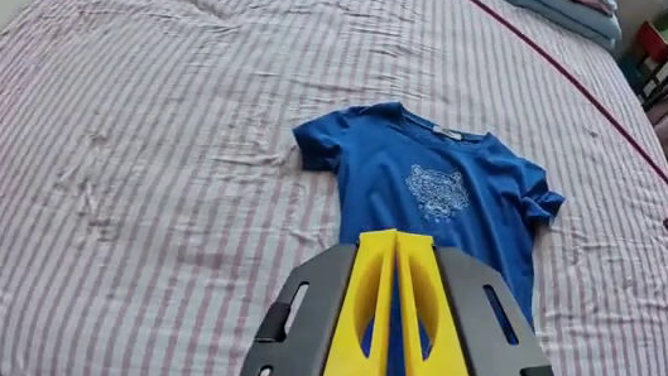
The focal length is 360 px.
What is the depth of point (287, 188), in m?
0.73
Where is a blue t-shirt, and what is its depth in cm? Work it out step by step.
Pixel: (394, 169)
Edge pixels: (295, 136), (533, 238)
Span in the image = √((533 − 295)² + (238 − 136)²) = 259 px
Real span ≈ 58.8 cm
Depth = focal length × real span ÷ span in the image = 360 × 58.8 ÷ 259 = 81.7 cm
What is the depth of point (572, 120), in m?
1.08
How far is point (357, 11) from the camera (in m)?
1.08
